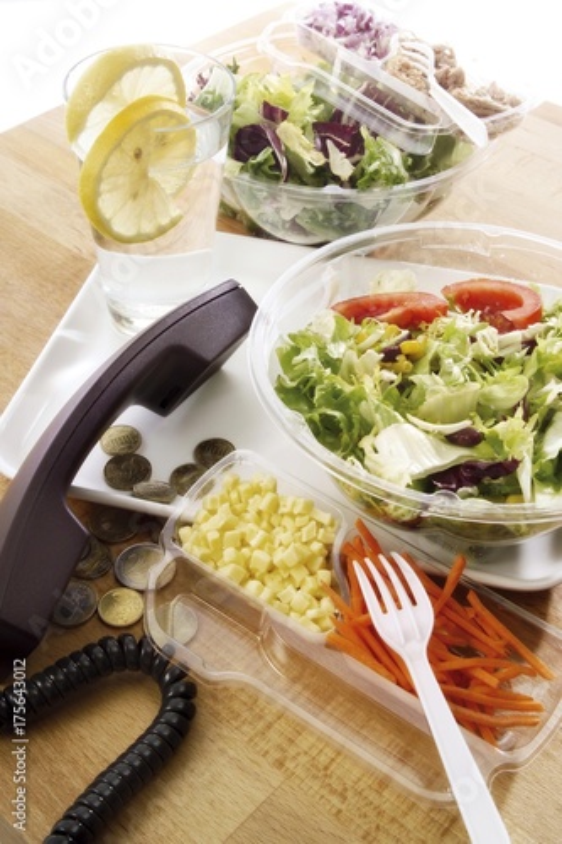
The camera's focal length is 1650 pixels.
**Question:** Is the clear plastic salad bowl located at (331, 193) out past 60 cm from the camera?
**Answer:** Yes.

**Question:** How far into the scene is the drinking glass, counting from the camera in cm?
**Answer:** 81.8 cm.

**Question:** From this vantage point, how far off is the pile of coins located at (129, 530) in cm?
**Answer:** 74.5 cm, roughly.

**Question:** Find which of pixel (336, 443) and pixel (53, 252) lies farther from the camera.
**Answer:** Pixel (53, 252), it's more distant.

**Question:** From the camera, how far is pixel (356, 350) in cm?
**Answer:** 76.1 cm or so.

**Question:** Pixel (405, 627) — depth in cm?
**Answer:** 67.9 cm.

